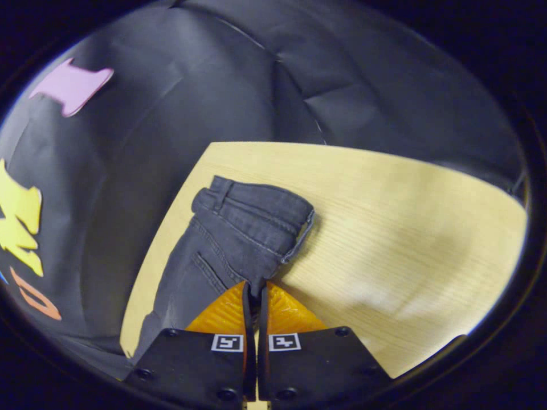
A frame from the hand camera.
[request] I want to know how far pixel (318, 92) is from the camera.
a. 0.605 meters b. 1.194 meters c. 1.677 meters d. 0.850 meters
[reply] a. 0.605 meters
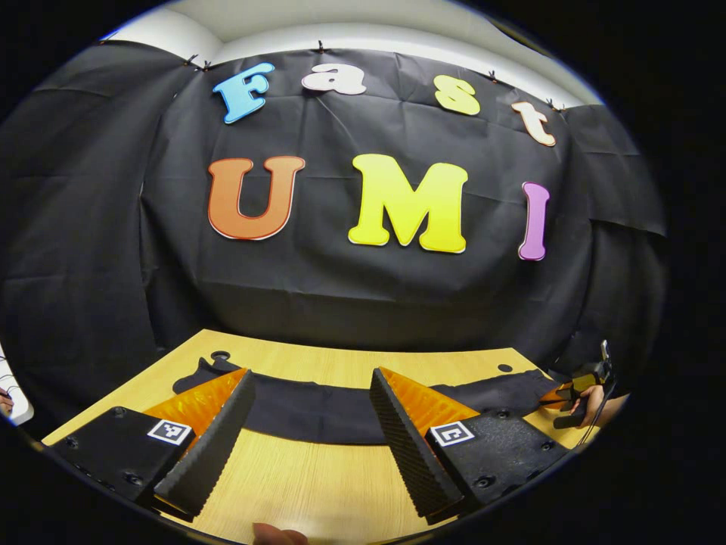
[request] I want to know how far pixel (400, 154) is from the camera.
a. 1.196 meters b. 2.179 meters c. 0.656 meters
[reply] c. 0.656 meters
